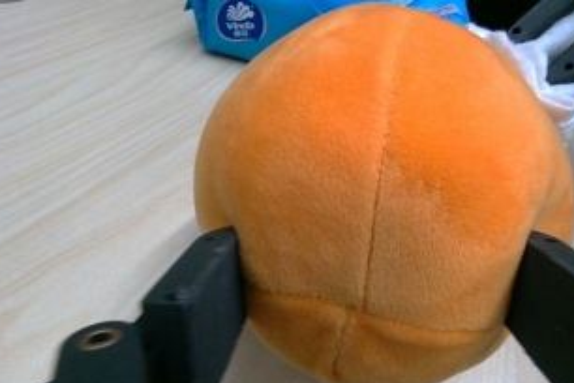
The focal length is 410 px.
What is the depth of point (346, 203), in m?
0.08
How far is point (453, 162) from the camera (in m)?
0.08
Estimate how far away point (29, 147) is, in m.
0.21
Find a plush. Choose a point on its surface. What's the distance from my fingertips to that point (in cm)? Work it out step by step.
Where the fingertips would meet: at (372, 252), depth ≈ 11.4 cm
Plush: at (383, 171), depth ≈ 7.7 cm
Ahead = object depth - fingertip depth = 7.7 - 11.4 = -3.7 cm
Right of the fingertips ≈ -0.1 cm
Down from the fingertips ≈ -1.8 cm
Straight-line distance = √(ahead² + right² + down²) = √((-3.7)² + (-0.1)² + (-1.8)²) = 4.1 cm
